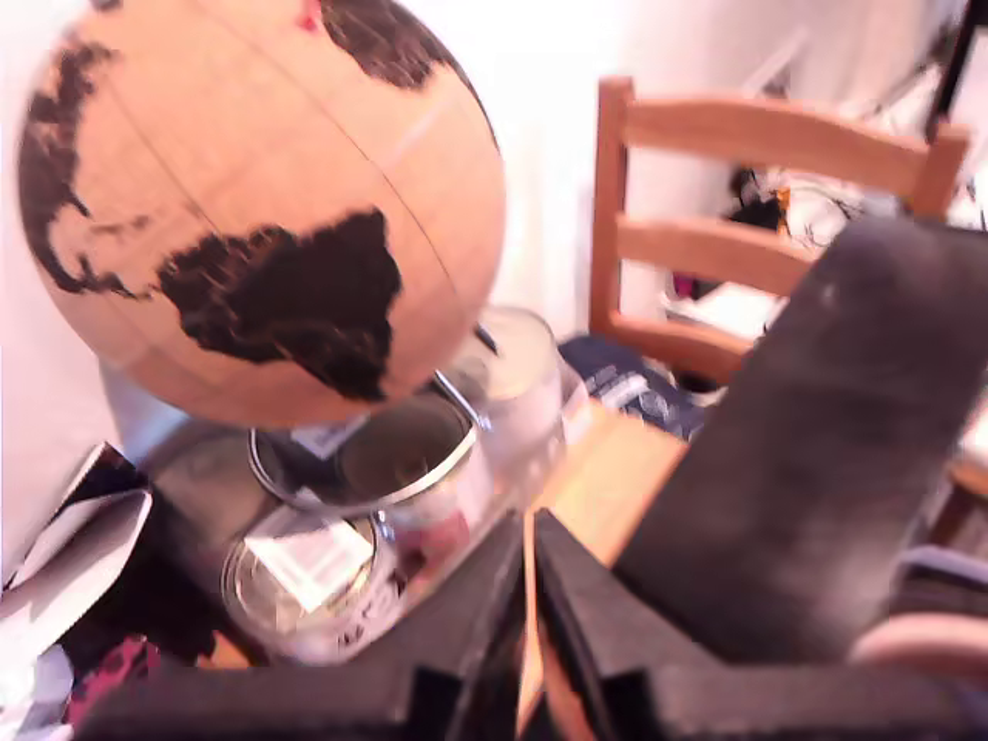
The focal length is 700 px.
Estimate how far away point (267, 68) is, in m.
0.27
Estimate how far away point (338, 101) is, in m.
0.28
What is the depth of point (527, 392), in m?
0.50
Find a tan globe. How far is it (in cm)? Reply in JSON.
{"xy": [261, 199], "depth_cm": 27.2}
